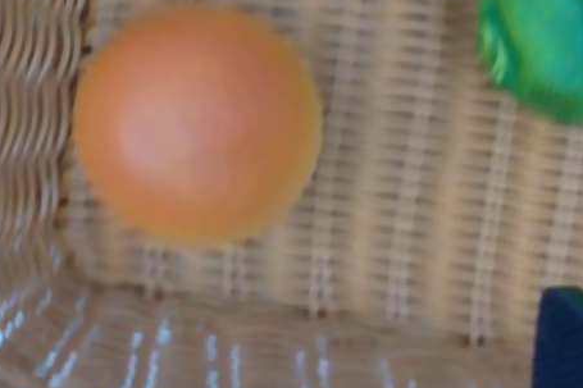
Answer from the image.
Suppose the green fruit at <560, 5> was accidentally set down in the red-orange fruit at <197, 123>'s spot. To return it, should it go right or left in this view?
right
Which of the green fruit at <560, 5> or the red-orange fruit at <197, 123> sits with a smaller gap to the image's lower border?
the red-orange fruit
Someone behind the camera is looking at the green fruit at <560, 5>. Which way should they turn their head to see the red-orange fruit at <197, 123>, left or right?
left
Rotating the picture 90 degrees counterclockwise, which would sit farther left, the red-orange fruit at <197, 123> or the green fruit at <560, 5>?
the green fruit
